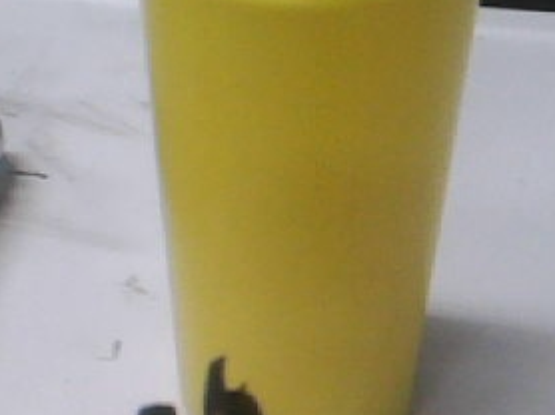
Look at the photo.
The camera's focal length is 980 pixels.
Prompt: between the spot at pixel (280,304) and the spot at pixel (472,94) which is further from camera
Response: The spot at pixel (472,94).

Prompt: At what distance from the camera does the spot at pixel (222,282) appear?
Response: 18.9 cm.

Prompt: How far does the camera sit from the spot at pixel (346,332)?
Response: 19.6 cm.

Prompt: Which is the far one, the spot at pixel (8,66) or the spot at pixel (206,76)?
Response: The spot at pixel (8,66).

